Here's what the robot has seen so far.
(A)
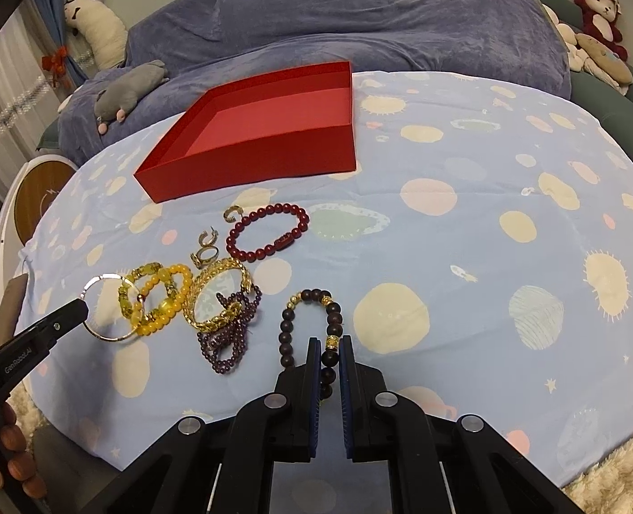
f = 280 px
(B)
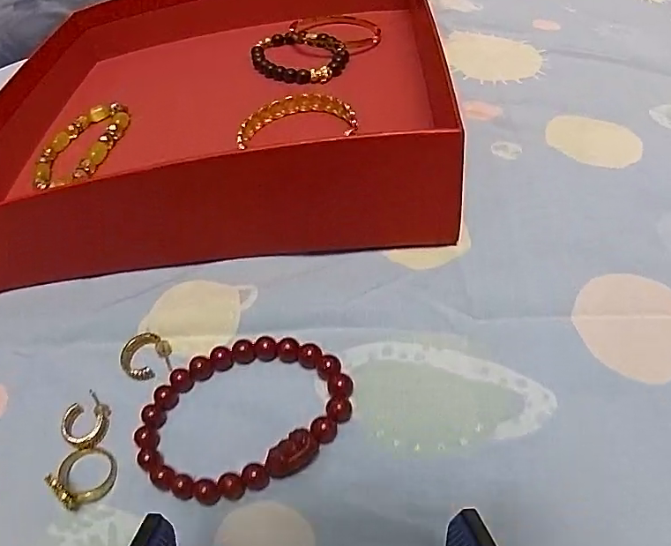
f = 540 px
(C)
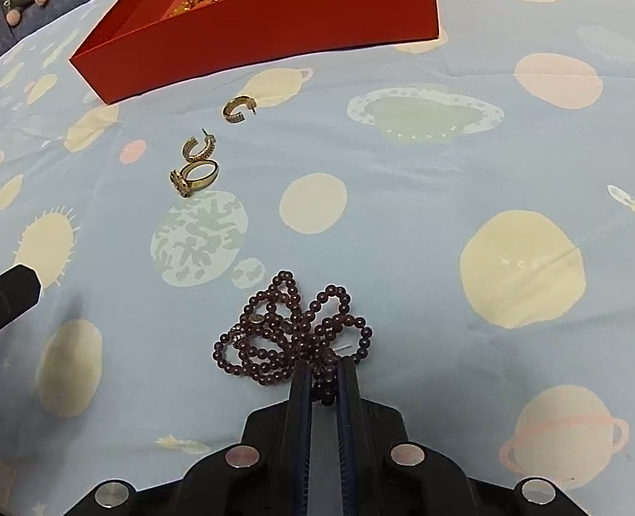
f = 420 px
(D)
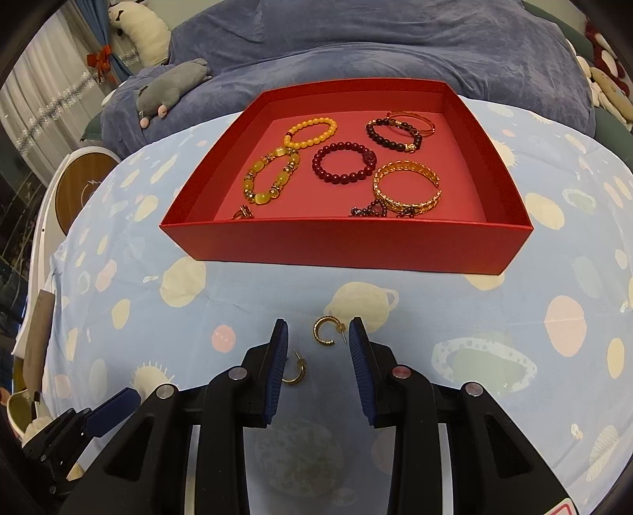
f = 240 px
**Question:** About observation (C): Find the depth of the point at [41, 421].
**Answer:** 162 millimeters

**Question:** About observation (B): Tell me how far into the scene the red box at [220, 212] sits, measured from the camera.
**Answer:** 187 millimeters

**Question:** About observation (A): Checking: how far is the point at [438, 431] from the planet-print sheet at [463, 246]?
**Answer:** 148 millimeters

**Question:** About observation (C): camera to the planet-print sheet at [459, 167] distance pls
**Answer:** 166 millimeters

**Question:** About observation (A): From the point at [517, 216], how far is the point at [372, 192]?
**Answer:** 128 millimeters

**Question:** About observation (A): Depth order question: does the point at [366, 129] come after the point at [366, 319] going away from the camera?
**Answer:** Yes

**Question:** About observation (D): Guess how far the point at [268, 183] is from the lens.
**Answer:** 224 millimeters

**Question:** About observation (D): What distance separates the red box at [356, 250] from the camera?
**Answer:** 138 millimeters

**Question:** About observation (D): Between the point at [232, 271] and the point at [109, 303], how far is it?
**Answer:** 170 millimeters

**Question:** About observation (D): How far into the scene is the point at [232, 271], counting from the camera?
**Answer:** 179 millimeters

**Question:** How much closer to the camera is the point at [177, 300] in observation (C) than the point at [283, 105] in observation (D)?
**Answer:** 107 millimeters

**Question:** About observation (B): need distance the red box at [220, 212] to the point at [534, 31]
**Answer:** 255 millimeters

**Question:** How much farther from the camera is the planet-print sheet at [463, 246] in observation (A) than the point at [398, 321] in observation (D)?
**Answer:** 45 millimeters

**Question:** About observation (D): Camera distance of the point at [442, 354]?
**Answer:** 119 millimeters

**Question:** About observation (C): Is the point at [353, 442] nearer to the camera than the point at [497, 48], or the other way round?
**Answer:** The point at [353, 442]

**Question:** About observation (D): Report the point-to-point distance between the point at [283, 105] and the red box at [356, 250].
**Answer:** 262 millimeters

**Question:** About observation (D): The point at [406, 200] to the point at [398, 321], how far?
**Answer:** 97 millimeters

